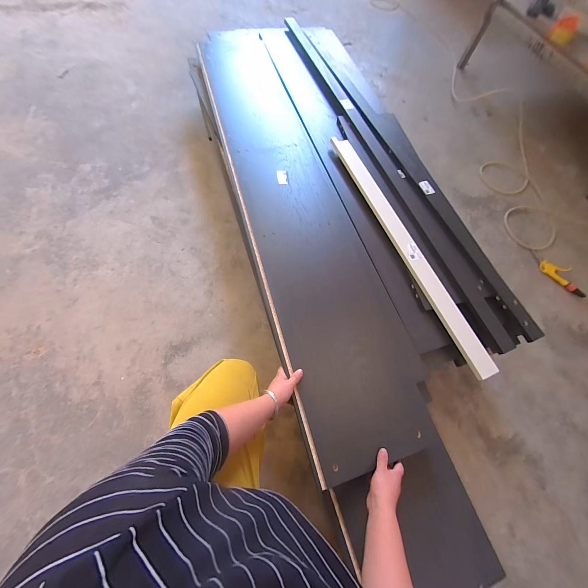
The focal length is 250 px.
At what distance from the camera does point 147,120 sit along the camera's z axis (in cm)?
117.4

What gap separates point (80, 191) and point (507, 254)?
180.4 cm

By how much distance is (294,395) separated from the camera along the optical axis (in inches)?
24.72

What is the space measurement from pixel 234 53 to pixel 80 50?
881 millimetres

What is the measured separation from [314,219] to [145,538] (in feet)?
2.635

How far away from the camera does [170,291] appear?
92.4 cm

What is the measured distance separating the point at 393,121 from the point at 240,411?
1.142m

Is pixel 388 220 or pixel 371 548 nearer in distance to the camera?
pixel 371 548

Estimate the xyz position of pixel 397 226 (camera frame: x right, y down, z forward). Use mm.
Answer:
(337, -219, 824)

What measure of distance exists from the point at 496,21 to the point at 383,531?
2.169 meters

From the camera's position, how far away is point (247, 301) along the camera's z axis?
3.085 ft

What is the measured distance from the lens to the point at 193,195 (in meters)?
1.071

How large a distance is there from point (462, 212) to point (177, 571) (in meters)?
1.392

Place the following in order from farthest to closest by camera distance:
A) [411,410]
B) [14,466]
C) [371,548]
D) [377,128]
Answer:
1. [377,128]
2. [14,466]
3. [411,410]
4. [371,548]

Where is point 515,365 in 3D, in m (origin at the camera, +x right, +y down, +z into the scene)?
(0.824, 0.266, 0.942)

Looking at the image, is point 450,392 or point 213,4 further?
point 213,4

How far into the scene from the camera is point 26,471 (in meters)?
0.701

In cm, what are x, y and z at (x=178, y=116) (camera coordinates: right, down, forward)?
(-54.1, -83.2, 118.9)

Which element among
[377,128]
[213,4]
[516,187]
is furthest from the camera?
[213,4]

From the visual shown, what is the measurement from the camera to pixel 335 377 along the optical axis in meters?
0.660

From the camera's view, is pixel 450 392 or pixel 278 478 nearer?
pixel 278 478

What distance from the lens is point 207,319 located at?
35.46 inches

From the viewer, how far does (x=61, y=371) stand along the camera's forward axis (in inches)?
31.43
